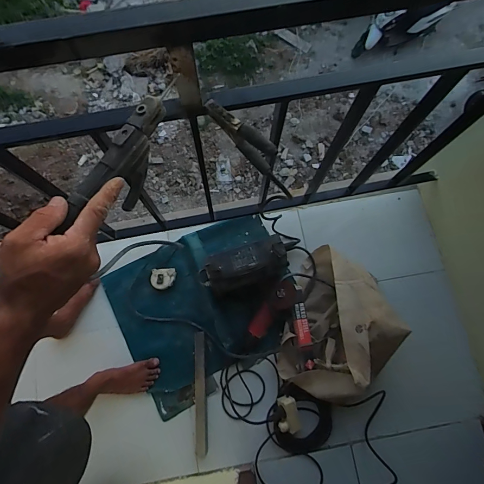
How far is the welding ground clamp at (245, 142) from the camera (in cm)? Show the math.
Edges: (205, 103), (271, 171)
Actual size ~ 15.5 cm
Size in the image = sqrt((271 - 205)**2 + (171 - 103)**2) = 95 px
Focal length ~ 340 px
Distance = focal length * actual size / size in the image = 340 * 15.5 / 95 = 55.5 cm
